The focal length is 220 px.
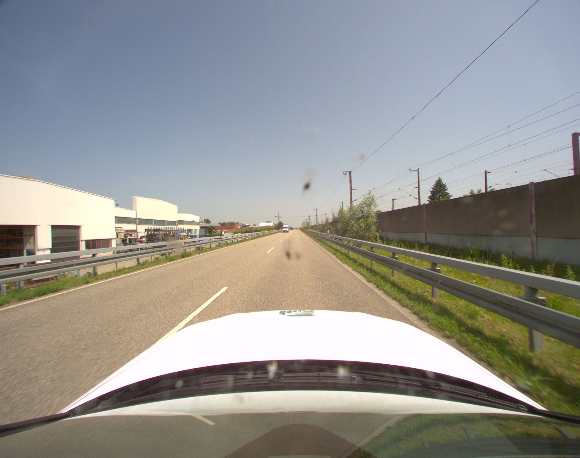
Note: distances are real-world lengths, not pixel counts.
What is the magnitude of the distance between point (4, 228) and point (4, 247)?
6.23 feet

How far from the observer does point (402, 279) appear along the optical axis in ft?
20.7

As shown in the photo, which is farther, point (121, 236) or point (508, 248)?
point (121, 236)

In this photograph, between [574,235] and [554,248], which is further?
[554,248]

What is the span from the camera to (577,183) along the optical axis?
7560mm

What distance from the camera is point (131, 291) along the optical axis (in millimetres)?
5241

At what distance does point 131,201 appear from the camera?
2010 inches

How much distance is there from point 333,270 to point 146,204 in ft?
204

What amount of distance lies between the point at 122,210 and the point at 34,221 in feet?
88.6

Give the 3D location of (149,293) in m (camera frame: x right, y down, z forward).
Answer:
(-3.40, 1.53, 5.11)

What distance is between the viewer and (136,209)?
2019 inches

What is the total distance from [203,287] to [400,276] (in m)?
5.67

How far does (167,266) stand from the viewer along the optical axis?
335 inches

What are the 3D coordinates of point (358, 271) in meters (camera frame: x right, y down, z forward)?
(2.21, 1.48, 7.48)

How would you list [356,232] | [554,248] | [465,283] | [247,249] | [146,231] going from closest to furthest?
[465,283] < [554,248] < [247,249] < [356,232] < [146,231]

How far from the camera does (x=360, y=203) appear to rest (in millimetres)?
20142

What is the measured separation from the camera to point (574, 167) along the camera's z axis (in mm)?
28532

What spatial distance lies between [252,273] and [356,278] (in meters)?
3.35

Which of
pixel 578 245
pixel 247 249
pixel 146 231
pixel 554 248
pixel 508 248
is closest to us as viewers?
pixel 578 245

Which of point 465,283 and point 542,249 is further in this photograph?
point 542,249

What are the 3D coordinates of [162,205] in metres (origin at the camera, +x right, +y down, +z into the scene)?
(-38.11, -6.46, 62.89)

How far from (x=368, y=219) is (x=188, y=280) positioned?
1577cm

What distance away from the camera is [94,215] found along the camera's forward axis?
29.3 metres
